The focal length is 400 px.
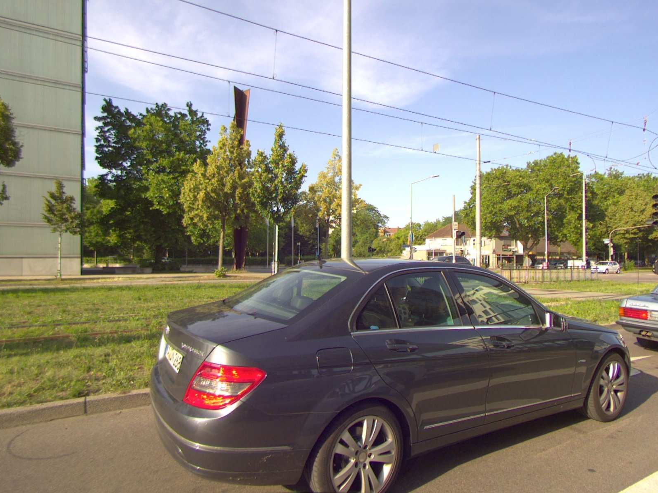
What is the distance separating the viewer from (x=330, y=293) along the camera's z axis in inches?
104

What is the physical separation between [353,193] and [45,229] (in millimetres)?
24951

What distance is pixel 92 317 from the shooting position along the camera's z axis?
27.7ft

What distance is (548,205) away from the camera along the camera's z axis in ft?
181

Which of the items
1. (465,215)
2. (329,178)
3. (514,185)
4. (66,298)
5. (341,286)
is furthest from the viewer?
(465,215)

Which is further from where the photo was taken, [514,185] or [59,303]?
[514,185]

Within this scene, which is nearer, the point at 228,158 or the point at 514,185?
the point at 228,158

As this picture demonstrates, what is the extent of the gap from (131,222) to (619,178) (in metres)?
78.0

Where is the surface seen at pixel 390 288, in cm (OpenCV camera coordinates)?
(57, 38, 380)

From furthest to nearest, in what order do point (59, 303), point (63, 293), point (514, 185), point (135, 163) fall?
point (514, 185) > point (135, 163) > point (63, 293) > point (59, 303)

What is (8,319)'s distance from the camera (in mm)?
8009

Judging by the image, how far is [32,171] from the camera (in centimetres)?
3000

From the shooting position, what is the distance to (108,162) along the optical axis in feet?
117

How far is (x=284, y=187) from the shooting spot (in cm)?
1705

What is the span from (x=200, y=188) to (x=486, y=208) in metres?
43.7

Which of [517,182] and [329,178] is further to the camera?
[517,182]

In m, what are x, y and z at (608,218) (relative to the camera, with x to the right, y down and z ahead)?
(39.54, -3.74, 58.62)

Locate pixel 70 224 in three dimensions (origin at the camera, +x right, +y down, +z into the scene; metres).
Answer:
(-17.04, -1.42, 26.11)

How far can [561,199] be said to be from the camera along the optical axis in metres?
59.0

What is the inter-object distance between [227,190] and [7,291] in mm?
21408

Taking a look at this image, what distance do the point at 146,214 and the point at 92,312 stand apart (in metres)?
29.9

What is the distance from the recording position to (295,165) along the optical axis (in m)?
17.1

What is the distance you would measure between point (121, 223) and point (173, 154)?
7.46 metres
